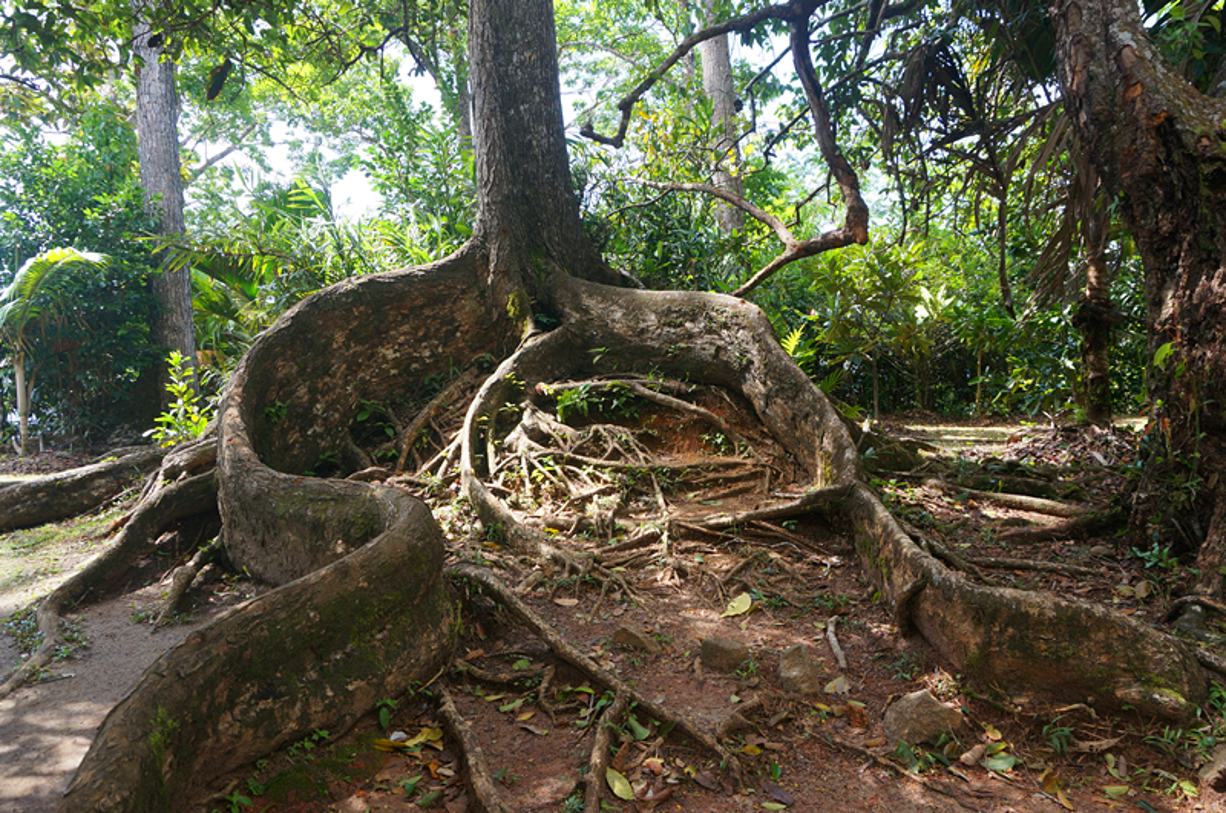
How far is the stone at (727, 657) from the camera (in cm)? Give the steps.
Edge pixels: (700, 655), (749, 655)
True span ≈ 23.2 cm
Span in pixels = 749 - 700 = 49 px
Focal length ≈ 690 px
Depth = focal length · true span / span in pixels = 690 · 23.2 / 49 = 326.7 cm
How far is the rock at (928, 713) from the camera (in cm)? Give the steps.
Edge pixels: (884, 716), (962, 716)
True span ≈ 31.8 cm
Span in pixels = 962 - 884 = 78 px
Depth = focal length · true span / span in pixels = 690 · 31.8 / 78 = 281.3 cm
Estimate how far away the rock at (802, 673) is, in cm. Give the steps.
Edge pixels: (800, 644), (800, 695)
True span ≈ 23.3 cm
Span in pixels = 695 - 644 = 51 px
Depth = focal length · true span / span in pixels = 690 · 23.3 / 51 = 315.2 cm
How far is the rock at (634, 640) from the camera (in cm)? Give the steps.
Edge pixels: (613, 635), (661, 648)
True span ≈ 24.8 cm
Span in pixels = √((661 - 613)² + (648 - 635)²) = 50 px
Depth = focal length · true span / span in pixels = 690 · 24.8 / 50 = 342.2 cm
